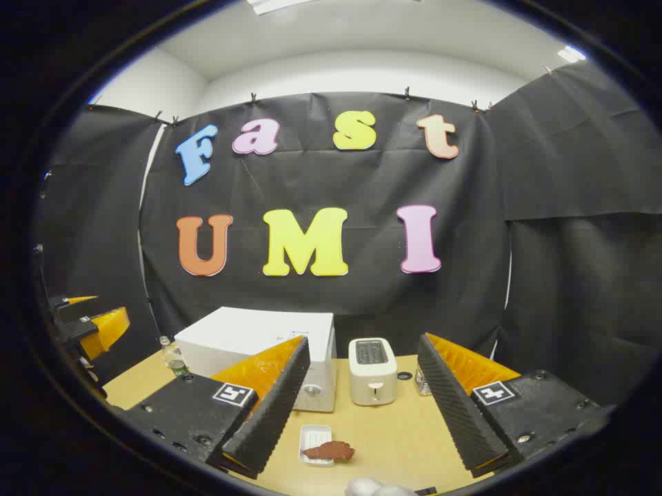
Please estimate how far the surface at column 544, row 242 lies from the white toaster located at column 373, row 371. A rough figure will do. Between the surface at column 544, row 242 and the white toaster located at column 373, row 371, the distance is 79 centimeters.
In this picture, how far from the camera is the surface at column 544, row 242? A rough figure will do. The surface at column 544, row 242 appears at a camera distance of 53 centimeters.
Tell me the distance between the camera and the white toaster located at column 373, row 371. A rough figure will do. In this image, the depth of the white toaster located at column 373, row 371 is roughly 45 centimeters.
